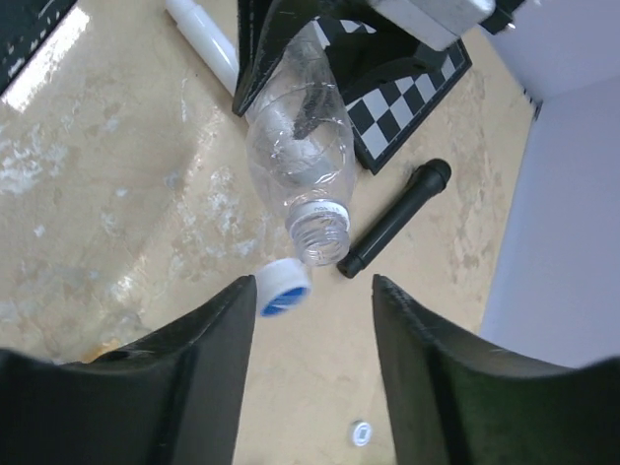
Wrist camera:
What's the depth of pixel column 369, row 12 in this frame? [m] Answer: 0.201 m
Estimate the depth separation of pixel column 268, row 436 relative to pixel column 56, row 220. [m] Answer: 0.102 m
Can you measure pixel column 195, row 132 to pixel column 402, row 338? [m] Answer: 0.347 m
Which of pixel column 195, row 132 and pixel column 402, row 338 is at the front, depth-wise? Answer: pixel column 402, row 338
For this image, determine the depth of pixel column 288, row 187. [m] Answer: 0.192 m
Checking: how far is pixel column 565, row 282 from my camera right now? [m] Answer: 0.630 m
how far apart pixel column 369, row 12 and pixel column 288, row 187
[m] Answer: 0.102 m
